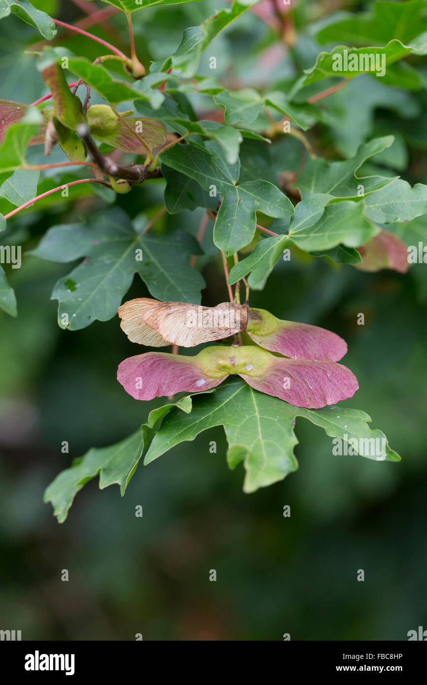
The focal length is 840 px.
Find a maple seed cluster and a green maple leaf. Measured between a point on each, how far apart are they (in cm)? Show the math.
Maple seed cluster: at (255, 359), depth: about 18.9 cm
Green maple leaf: at (259, 430), depth: about 17.8 cm
Offset across the image: about 1.5 cm
Depth offset = 18.9 - 17.8 = 1.1 cm
Distance = sqrt(offset across the image^2 + depth offset^2) = sqrt(1.5^2 + 1.1^2) = 1.9 cm
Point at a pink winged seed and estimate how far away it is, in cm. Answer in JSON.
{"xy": [305, 382], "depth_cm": 18.5}
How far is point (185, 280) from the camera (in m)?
0.221
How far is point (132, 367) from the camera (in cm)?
18.6
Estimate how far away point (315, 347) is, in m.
0.189
